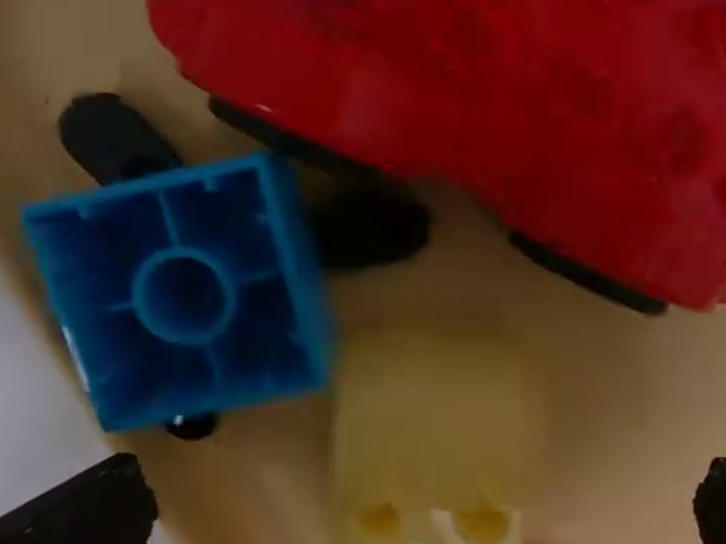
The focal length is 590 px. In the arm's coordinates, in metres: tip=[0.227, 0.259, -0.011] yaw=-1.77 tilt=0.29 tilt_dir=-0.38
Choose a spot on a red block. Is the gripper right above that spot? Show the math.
Red block: at (650, 84)
Going straight down, the gripper lands at: (422, 489)
Error right in the picture ≈ 0.030 m
Error up in the picture ≈ 0.062 m
Picture right, in the arm's axes = (cos(yaw), sin(yaw)) = (cos(-1.77), sin(-1.77)) = (-0.198, -0.980)
Picture up, in the arm's axes = (-sin(yaw), cos(yaw)) = (0.980, -0.198)
Move = error right × picture right + error up × picture up = 0.030 × (-0.198, -0.980) + 0.062 × (0.980, -0.198) = (0.055, -0.042) m
Target = tip + move = (0.227, 0.259) + (0.055, -0.042) = (0.282, 0.217) m
Length of the move = √(0.055² + (-0.042)²) = 0.069 m
Lined up (within 0.02 m)? 0.069 ≥ 0.02, so no
